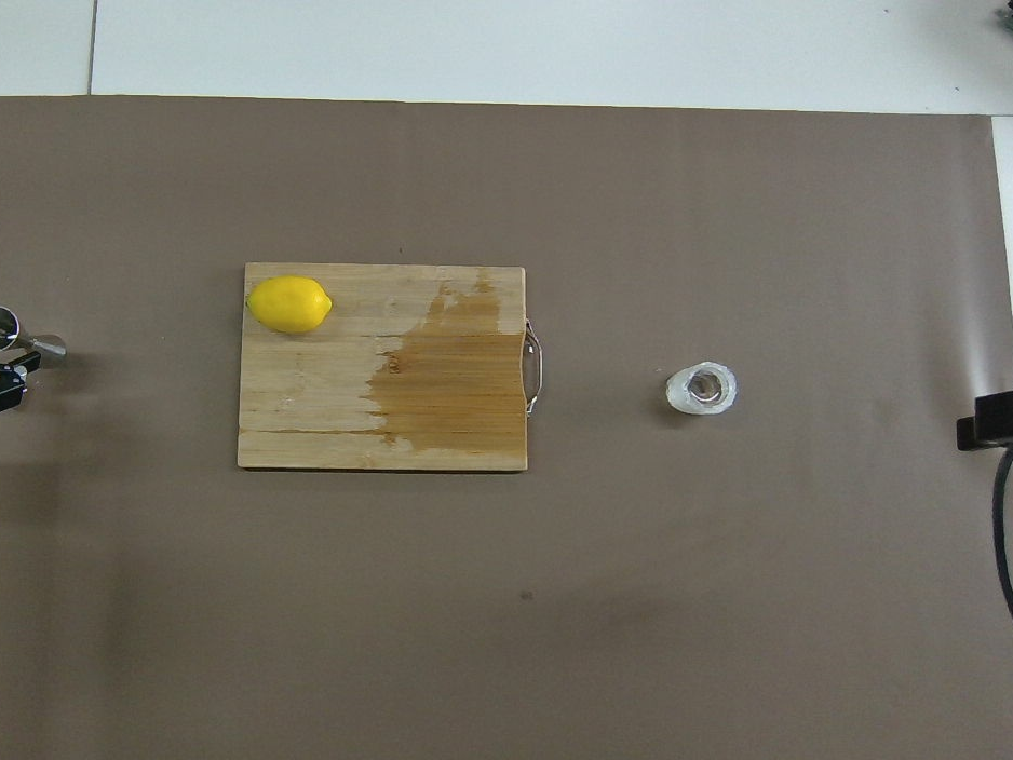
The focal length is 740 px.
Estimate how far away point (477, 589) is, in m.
0.851
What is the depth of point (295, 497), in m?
0.861
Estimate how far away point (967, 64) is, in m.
0.954
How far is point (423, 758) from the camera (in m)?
0.825
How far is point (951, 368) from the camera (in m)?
0.888
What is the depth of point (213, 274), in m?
0.895
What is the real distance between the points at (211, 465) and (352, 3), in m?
0.619
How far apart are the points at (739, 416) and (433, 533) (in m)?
0.391
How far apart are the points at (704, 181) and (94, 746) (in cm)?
97.9
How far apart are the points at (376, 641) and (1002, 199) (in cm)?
94.3
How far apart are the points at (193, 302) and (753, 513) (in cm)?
70.6
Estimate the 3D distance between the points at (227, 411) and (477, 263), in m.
0.348
